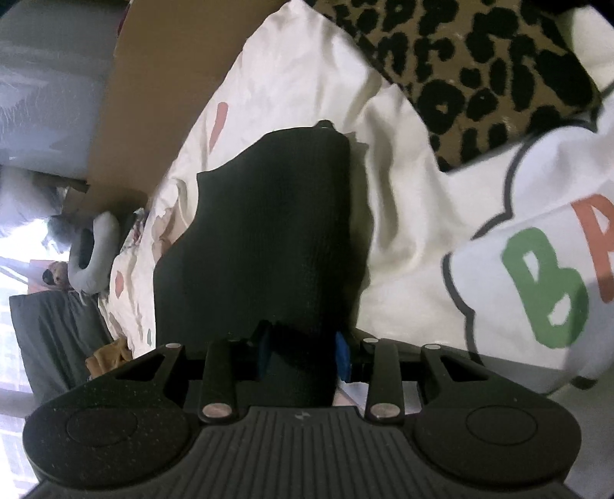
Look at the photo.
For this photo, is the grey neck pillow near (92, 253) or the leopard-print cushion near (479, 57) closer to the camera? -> The leopard-print cushion.
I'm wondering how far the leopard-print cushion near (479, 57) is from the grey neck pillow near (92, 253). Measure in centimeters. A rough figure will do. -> ~94 cm.
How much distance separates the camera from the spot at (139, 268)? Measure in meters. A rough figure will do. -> ~0.61 m.
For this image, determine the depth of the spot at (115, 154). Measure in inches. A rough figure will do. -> ~22 in.
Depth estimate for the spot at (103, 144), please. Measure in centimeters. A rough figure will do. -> ~51 cm.
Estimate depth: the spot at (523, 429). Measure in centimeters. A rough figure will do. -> ~4 cm.
